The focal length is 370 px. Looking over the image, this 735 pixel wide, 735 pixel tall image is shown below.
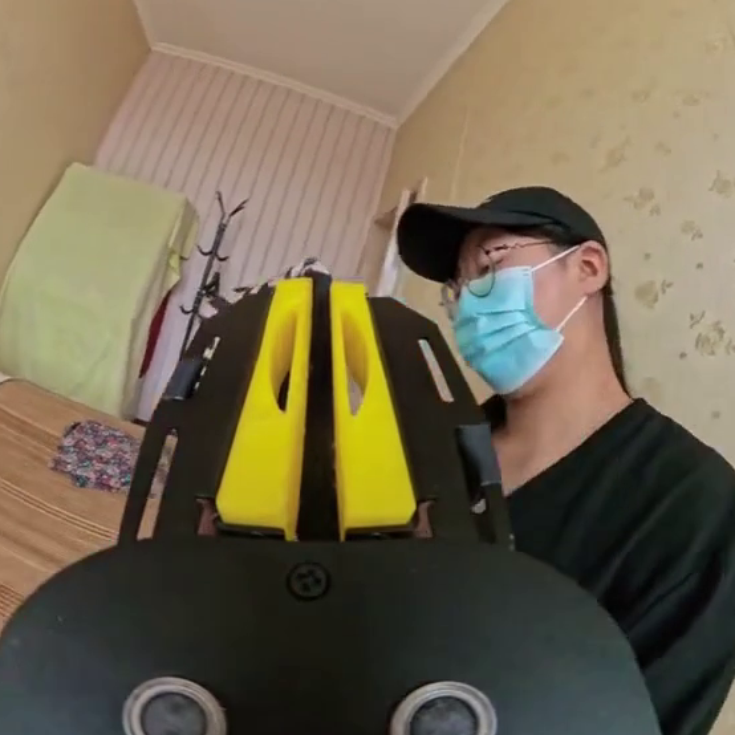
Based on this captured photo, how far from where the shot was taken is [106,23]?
1.420 m

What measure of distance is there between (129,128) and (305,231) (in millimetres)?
1734

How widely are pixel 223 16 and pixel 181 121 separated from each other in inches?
36.01

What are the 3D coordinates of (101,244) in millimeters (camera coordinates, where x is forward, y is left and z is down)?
(1967, 1749, -737)

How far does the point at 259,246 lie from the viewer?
103.63 inches

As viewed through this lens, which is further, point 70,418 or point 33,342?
point 33,342

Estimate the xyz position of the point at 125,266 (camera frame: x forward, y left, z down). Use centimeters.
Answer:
(203.6, 156.8, -60.1)

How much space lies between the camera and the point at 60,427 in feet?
3.513

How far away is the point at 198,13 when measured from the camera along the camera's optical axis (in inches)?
68.54

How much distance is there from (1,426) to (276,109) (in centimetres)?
289.0

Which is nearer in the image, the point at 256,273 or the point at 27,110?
the point at 27,110

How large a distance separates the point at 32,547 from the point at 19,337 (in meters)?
2.020

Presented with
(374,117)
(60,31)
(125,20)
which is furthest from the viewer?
(374,117)

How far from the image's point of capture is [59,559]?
62.3 centimetres

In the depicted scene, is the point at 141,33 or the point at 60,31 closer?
the point at 60,31

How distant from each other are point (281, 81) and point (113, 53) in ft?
4.698

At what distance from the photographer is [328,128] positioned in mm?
2634

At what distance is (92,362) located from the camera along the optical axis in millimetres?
1991

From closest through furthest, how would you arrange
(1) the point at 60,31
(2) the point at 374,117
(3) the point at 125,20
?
(1) the point at 60,31
(3) the point at 125,20
(2) the point at 374,117

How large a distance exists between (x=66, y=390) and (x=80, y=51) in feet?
7.519

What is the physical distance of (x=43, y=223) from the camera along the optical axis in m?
1.786

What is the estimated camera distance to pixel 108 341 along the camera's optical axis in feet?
6.623

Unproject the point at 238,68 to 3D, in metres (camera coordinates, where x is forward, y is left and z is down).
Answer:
(2.337, 1.062, -2.475)
